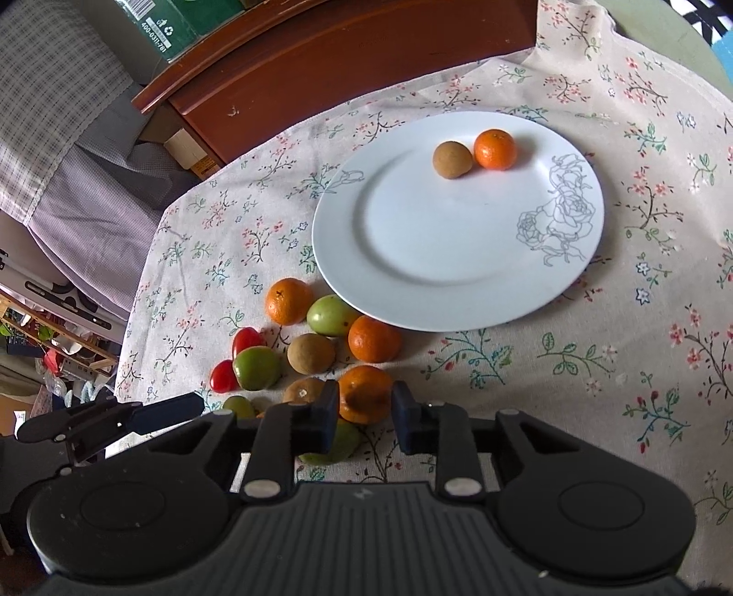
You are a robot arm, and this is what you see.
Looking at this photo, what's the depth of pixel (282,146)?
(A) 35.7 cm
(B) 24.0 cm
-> A
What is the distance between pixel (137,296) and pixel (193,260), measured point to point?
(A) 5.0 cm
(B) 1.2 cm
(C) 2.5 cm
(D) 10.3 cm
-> D
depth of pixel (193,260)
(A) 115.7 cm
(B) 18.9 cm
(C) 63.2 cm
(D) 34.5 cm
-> D
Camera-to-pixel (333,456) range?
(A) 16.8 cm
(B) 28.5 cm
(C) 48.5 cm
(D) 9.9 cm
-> A
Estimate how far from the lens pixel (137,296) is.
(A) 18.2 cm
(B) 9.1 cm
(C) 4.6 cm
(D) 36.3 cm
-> D
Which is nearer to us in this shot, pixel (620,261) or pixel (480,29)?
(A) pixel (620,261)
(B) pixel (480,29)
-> A
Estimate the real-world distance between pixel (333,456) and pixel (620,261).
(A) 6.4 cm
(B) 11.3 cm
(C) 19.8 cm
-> C
